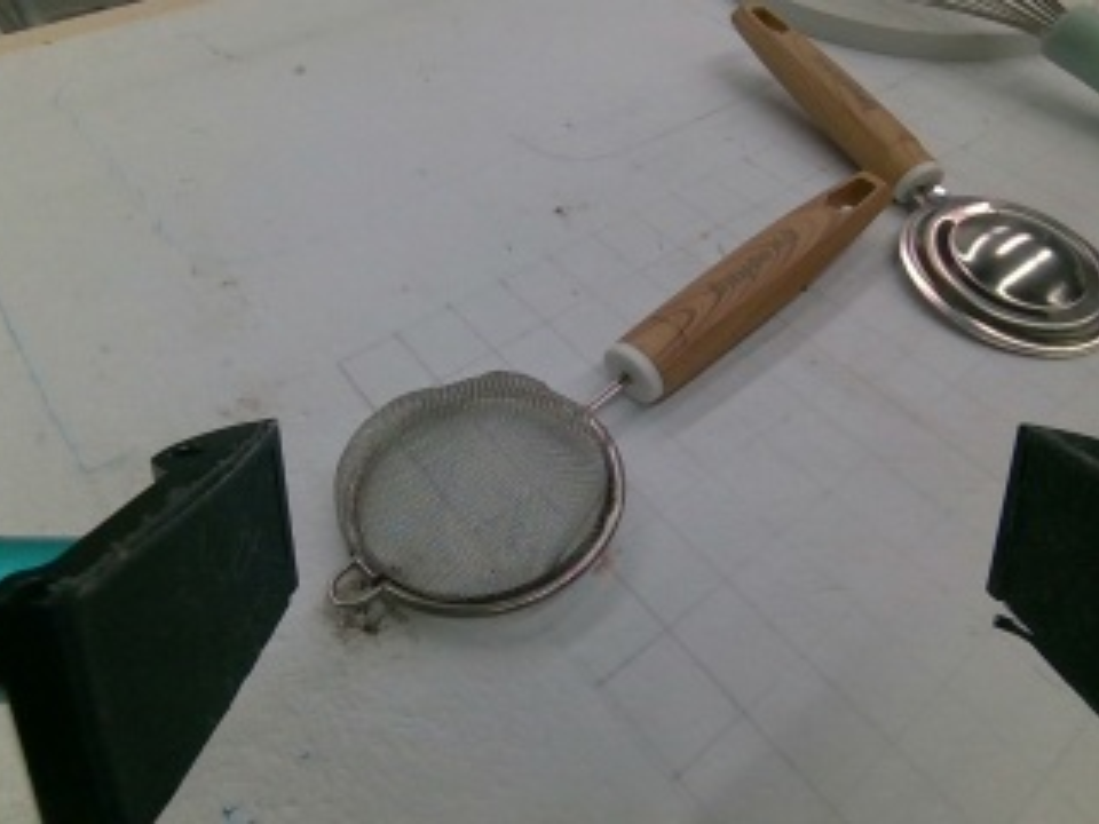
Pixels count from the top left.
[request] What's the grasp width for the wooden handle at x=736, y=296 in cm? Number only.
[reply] 2.1
